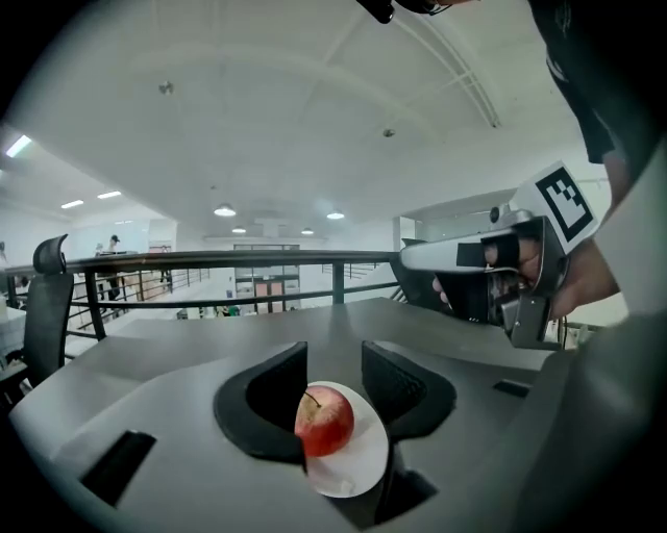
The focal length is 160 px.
what depth is the point at x=266, y=141 at
[m] A rough figure will do.
Answer: 2.8
In this image, which is closer: the point at x=411, y=155 or the point at x=225, y=294?
Answer: point at x=411, y=155
How far is the point at x=328, y=352 from where the picture was taken in m? A rough figure will do.
Answer: 0.4
Quick one: depth of the point at x=437, y=203 in m? A rough figure will do.
Answer: 3.1
Please compute the straight-line distance between the point at x=437, y=203 and the point at x=266, y=141. [m] A rough figure will do.
Answer: 4.1
What's the distance from my viewpoint to the point at x=355, y=153 in m? A rough figure will do.
Answer: 3.5
